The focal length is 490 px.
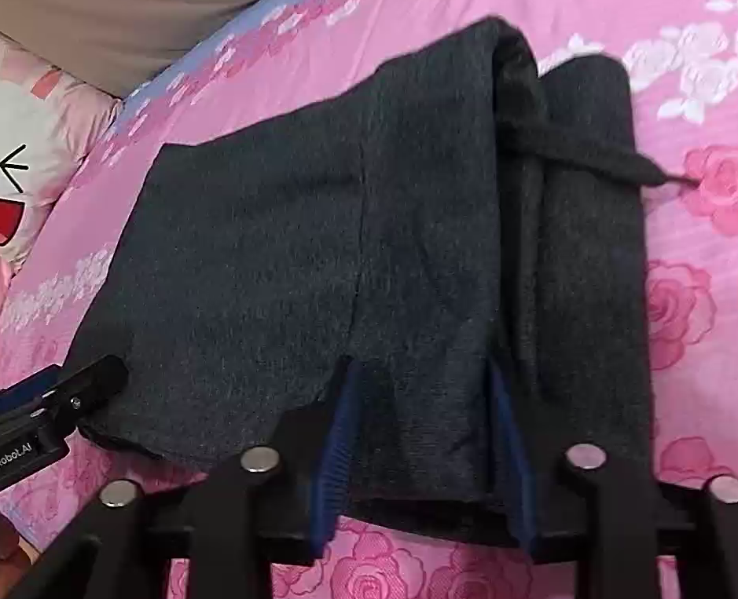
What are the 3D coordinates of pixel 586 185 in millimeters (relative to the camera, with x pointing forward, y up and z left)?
(131, 33, -64)

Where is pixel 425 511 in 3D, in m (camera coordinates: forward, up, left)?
(0.126, -0.059, -0.014)

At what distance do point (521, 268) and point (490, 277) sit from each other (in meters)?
0.011

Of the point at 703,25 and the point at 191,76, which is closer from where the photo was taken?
the point at 703,25

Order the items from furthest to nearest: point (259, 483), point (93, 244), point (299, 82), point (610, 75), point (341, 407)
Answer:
point (93, 244) → point (299, 82) → point (610, 75) → point (341, 407) → point (259, 483)

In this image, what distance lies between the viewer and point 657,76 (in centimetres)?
16.3

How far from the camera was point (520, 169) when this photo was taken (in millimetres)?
137

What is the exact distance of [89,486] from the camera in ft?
0.855

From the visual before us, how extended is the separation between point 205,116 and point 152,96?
1.029ft

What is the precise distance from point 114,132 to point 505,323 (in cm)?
80.0

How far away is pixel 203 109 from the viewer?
18.03 inches

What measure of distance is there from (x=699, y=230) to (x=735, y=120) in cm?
5.3

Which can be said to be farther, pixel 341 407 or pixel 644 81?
pixel 644 81

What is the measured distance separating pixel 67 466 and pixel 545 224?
0.345 m

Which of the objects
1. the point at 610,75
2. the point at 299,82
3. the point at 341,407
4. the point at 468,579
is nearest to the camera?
the point at 341,407

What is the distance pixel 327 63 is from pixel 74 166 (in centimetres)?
65.2

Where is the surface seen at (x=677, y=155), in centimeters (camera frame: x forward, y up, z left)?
(14.4, 5.1, -11.0)

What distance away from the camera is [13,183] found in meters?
0.669

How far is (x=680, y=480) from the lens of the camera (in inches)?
4.08

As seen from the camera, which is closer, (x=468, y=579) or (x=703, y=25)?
(x=468, y=579)

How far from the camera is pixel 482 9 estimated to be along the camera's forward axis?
0.842ft

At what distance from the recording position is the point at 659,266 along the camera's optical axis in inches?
5.25

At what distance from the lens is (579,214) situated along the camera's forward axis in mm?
129
